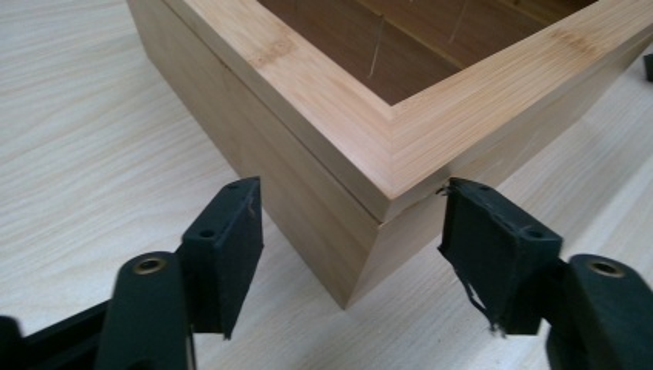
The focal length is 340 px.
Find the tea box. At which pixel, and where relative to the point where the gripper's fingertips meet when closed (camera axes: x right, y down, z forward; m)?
(401, 145), offset (0.008, -0.017, -0.033)

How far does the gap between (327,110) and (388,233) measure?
36mm

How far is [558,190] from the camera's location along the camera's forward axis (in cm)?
20.4

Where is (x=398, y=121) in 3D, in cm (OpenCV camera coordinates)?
(1.8, -1.6, 8.5)

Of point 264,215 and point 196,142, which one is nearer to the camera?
point 264,215

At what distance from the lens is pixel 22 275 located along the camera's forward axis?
15.0 centimetres

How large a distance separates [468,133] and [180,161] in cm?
16.3

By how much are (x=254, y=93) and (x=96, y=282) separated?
4.72 inches

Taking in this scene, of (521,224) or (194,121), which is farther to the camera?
(194,121)

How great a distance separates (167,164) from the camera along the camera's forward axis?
0.192 metres

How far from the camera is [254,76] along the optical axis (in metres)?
0.095

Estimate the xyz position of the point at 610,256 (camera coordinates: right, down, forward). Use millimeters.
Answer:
(153, 39, 179)

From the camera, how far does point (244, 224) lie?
0.272 feet

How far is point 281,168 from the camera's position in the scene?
11.9 cm

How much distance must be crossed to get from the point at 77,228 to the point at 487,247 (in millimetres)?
183

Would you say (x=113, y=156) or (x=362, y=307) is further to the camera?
(x=113, y=156)

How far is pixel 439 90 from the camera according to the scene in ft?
0.309

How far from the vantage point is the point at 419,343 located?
5.74 inches
